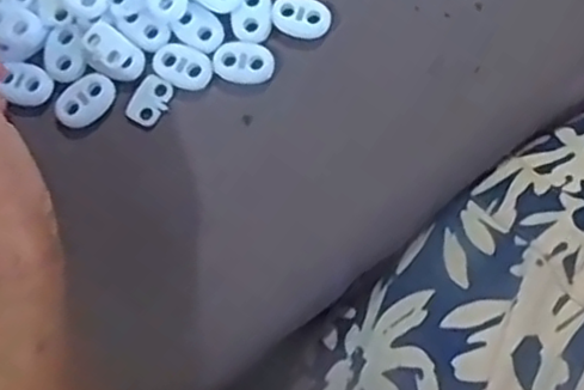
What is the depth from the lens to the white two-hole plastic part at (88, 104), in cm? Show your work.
Edge pixels: (61, 124), (109, 79)
Physical size across the view ≈ 2.4 cm
Apparent size = √((109 − 61)² + (124 − 79)²) = 66 px
Focal length ≈ 760 px
Distance from the camera = focal length × physical size / apparent size = 760 × 2.4 / 66 = 27.6 cm
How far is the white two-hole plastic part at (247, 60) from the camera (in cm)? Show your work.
Edge pixels: (212, 63), (274, 63)
Physical size across the view ≈ 2.3 cm
Apparent size = 274 − 212 = 62 px
Distance from the camera = focal length × physical size / apparent size = 760 × 2.3 / 62 = 28.2 cm
